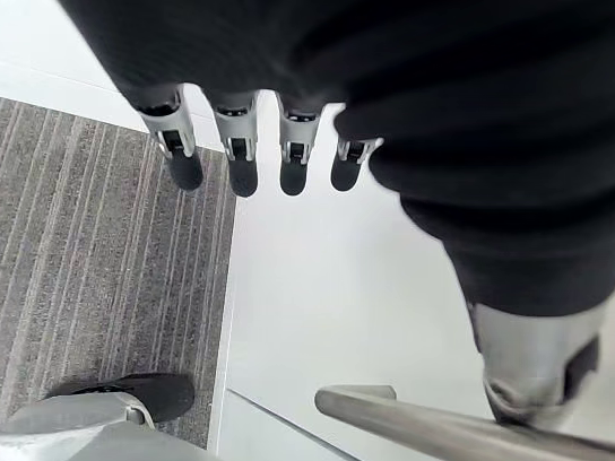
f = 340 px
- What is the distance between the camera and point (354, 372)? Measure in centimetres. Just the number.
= 20.5
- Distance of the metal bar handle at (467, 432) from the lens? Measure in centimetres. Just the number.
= 8.0
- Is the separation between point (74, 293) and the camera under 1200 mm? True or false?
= true
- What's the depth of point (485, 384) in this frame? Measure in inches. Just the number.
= 3.3
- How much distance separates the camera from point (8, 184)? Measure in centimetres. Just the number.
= 53.8
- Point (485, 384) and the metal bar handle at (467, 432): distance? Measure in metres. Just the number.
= 0.012
